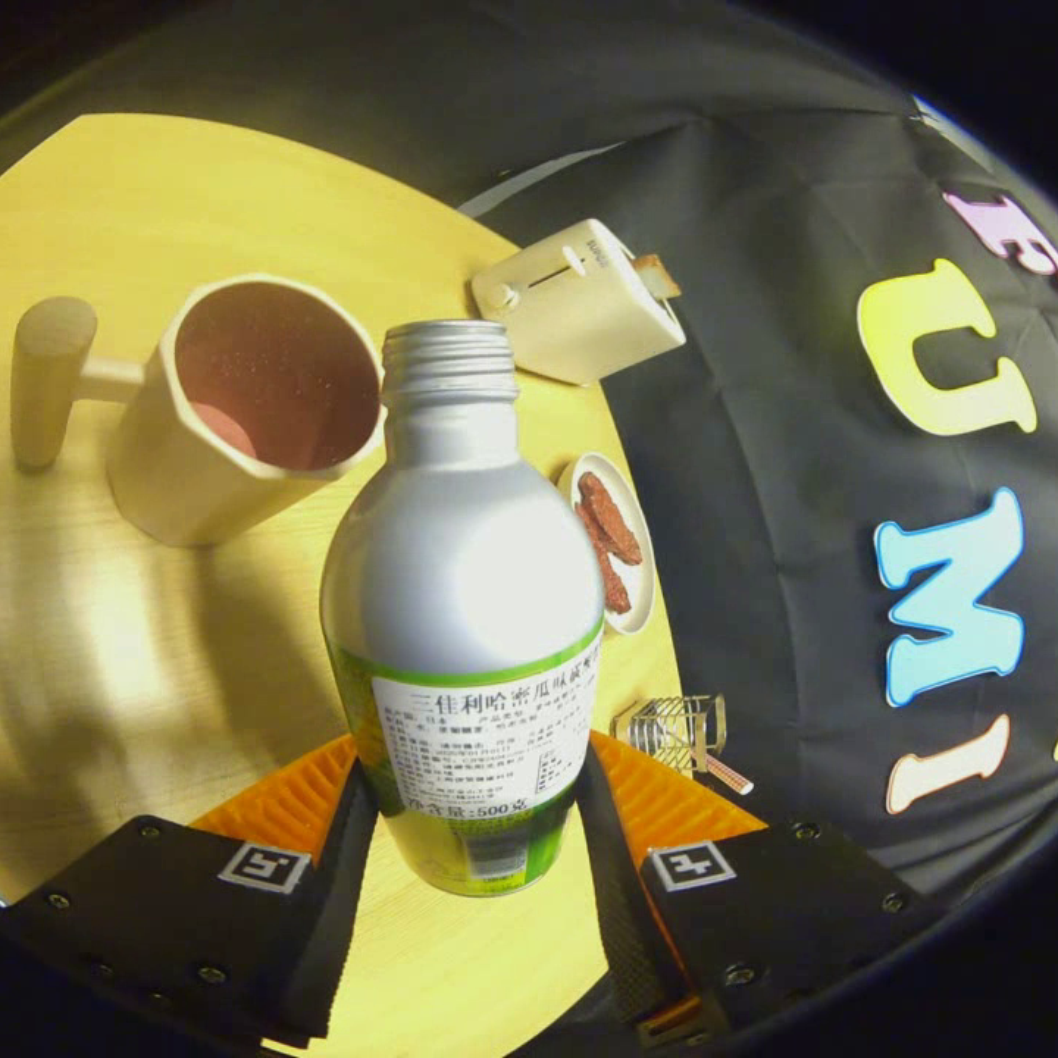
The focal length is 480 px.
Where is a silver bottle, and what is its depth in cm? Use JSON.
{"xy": [463, 592], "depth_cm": 8.1}
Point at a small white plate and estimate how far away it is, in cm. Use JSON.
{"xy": [626, 622], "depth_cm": 46.0}
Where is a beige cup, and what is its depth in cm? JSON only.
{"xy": [249, 428], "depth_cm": 22.8}
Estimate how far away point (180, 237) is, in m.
0.227
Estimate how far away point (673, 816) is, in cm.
8.8
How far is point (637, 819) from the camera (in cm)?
8.8
